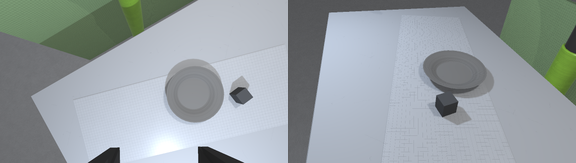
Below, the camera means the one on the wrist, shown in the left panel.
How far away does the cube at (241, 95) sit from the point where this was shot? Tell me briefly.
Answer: 40.2 cm from the camera.
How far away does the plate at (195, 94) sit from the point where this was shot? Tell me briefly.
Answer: 43.8 cm from the camera.
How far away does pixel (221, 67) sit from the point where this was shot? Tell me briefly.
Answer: 43.7 cm from the camera.
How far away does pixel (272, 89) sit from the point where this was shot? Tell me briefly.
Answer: 43.1 cm from the camera.
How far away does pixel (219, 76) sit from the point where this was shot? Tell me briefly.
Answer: 43.8 cm from the camera.
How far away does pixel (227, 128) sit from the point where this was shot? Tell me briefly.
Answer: 43.9 cm from the camera.
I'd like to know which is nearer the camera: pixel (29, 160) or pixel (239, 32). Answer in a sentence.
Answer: Pixel (239, 32) is in front.
